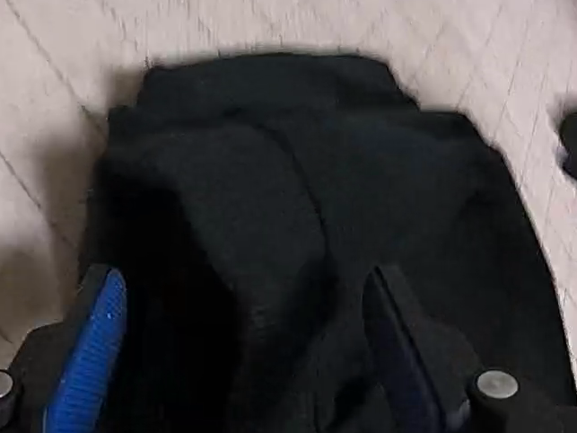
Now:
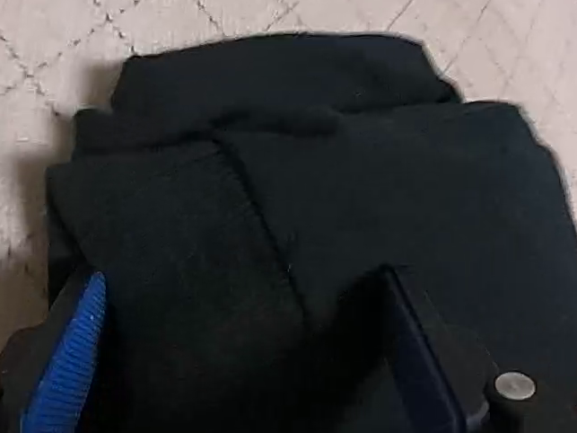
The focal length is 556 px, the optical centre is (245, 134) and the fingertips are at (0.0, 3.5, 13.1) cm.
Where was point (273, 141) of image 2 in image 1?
[262, 147]
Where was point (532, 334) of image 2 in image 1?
[499, 325]
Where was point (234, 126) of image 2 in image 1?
[232, 131]
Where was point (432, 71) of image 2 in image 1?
[396, 85]
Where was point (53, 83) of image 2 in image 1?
[83, 86]
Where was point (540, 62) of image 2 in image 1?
[493, 77]
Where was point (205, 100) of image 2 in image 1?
[211, 104]
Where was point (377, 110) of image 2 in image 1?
[350, 121]
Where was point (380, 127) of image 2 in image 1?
[354, 136]
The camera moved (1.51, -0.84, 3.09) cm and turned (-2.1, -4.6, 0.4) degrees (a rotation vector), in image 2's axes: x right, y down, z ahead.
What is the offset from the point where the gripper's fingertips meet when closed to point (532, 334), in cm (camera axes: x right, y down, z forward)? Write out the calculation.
Same point in image 1: (499, 325)
Lens distortion: too large to triangulate
Depth by eye ≈ 15.8 cm
Right of the camera ≈ 9.5 cm
Down from the camera ≈ 6.7 cm
Offset = (right, down, depth) − fingertips = (9.5, 6.7, 15.8) − (0.0, 3.5, 13.1) = (9.5, 3.2, 2.7) cm
Between the fingers? no
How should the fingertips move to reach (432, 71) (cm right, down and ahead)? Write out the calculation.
Same point in image 1: (396, 85)
Lens distortion: too large to triangulate
Depth by eye ≈ 21.7 cm
Right of the camera ≈ 7.7 cm
Down from the camera ≈ -2.6 cm
Offset = (right, down, depth) − fingertips = (7.7, -2.6, 21.7) − (0.0, 3.5, 13.1) = (7.7, -6.1, 8.6) cm
Between the fingers? no
